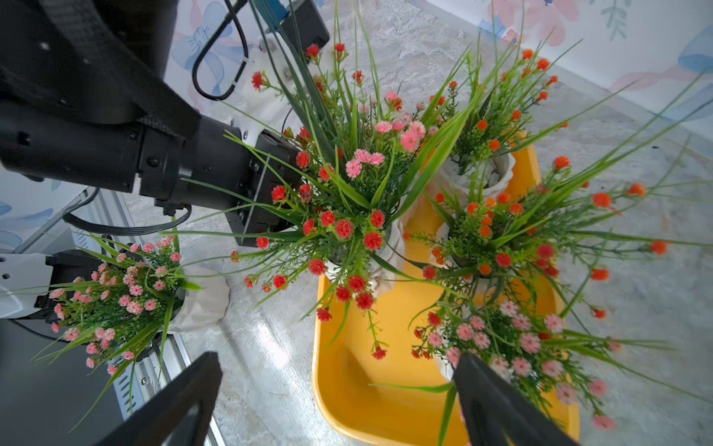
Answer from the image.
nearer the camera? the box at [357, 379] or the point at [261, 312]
box at [357, 379]

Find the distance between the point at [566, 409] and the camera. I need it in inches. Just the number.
8.9

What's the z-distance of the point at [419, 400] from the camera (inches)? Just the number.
12.0

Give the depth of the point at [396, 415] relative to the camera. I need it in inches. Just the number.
11.8

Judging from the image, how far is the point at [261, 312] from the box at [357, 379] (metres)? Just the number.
0.167

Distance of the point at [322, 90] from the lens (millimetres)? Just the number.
172

